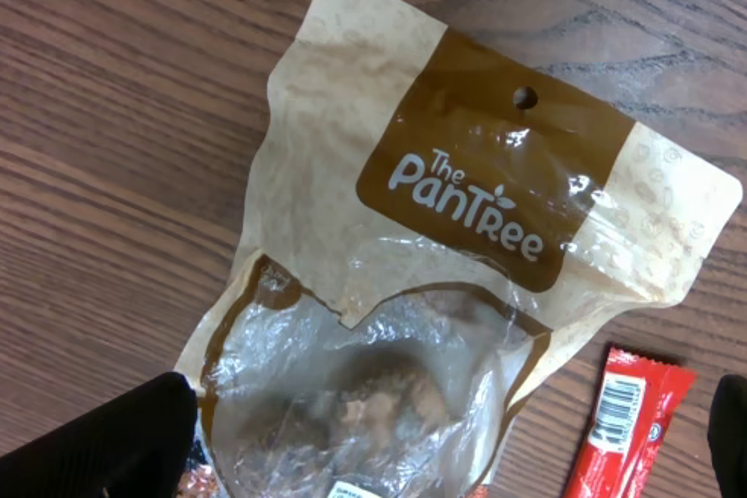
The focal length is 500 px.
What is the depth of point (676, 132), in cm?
16.9
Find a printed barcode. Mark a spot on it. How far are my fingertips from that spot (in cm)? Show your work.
Where the fingertips would meet: pixel (441, 402), depth ≈ 9.5 cm
Printed barcode: pixel (621, 393), depth ≈ 18.9 cm
Ahead = object depth − fingertip depth = 18.9 − 9.5 = 9.4 cm
Right of the fingertips ≈ 6.9 cm
Down from the fingertips ≈ 3.0 cm
Total distance = √(ahead² + right² + down²) = √(9.4² + 6.9² + 3.0²) = 12.0 cm
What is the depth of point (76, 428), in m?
0.067
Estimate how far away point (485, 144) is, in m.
0.156
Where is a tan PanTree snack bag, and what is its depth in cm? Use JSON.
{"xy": [477, 216], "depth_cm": 15.4}
